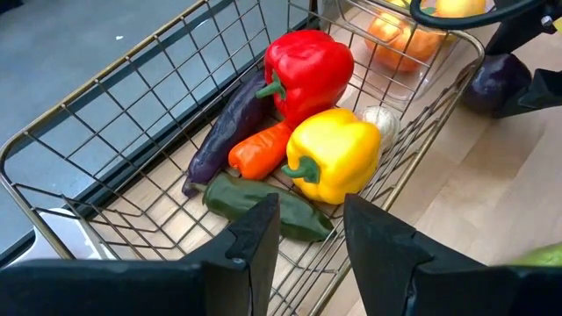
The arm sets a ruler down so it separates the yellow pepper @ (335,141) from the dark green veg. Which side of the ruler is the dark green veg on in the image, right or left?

Left.

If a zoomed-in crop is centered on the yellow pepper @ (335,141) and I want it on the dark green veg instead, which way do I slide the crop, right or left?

Left.

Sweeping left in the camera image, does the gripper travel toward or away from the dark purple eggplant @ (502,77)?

Away from.

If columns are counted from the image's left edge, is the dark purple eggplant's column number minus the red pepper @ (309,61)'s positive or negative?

Positive.

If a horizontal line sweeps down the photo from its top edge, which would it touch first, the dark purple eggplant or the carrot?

The dark purple eggplant.

